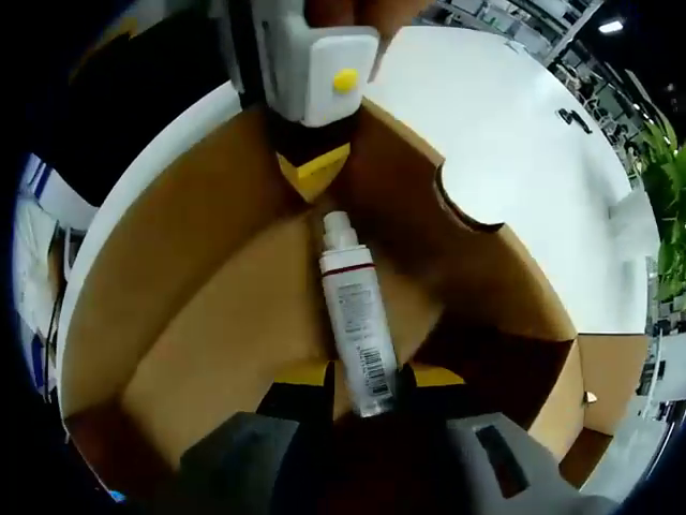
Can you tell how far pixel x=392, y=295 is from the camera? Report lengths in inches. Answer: 6 in.
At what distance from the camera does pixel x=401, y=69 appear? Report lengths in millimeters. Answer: Somewhere near 219 mm.
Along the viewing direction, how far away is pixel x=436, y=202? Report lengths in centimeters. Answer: Around 8 cm.
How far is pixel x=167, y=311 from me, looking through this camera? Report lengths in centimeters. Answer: The depth is 12 cm.
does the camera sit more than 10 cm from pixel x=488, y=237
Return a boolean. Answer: False
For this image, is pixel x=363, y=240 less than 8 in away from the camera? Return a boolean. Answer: True
